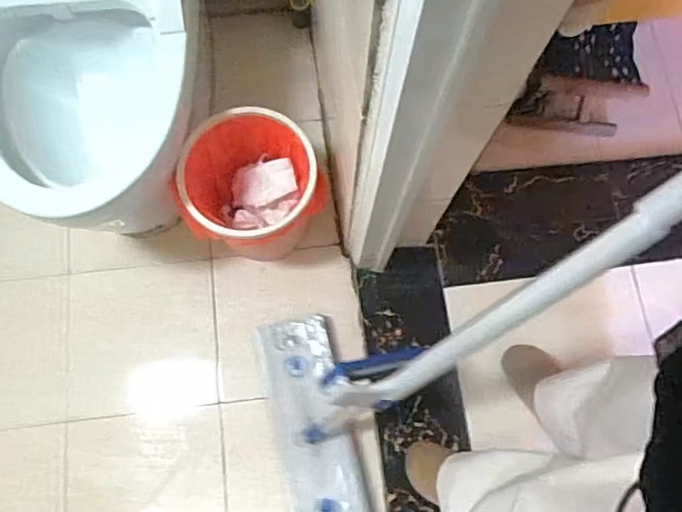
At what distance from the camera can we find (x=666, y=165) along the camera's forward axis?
3.947ft

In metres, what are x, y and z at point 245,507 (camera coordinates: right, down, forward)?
(-0.183, 0.479, 1.052)

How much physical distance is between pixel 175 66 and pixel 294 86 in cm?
30.2

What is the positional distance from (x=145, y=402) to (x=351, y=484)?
0.444 meters

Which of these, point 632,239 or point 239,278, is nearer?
point 632,239

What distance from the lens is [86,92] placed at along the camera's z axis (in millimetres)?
1016

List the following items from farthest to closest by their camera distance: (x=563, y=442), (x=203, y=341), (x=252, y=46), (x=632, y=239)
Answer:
(x=252, y=46) > (x=203, y=341) > (x=563, y=442) > (x=632, y=239)

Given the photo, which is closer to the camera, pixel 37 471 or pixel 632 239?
pixel 632 239

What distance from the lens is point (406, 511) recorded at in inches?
40.91

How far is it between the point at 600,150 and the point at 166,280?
1003mm

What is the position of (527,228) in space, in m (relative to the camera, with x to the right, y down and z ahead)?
(0.399, -0.059, 1.178)

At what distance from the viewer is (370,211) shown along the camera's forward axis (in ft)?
2.665

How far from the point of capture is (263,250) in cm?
117.7

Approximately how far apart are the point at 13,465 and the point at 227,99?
0.857 meters

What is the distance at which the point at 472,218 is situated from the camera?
1170 mm

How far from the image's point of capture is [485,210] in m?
1.177

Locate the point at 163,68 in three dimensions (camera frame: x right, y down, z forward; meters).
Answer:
(-0.338, -0.356, 1.051)

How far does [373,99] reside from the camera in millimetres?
571

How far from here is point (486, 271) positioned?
115.3cm

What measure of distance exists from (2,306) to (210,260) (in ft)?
1.369

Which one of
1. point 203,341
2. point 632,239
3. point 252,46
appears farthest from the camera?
point 252,46

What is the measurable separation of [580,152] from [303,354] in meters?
0.759

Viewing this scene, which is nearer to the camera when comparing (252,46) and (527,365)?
(527,365)
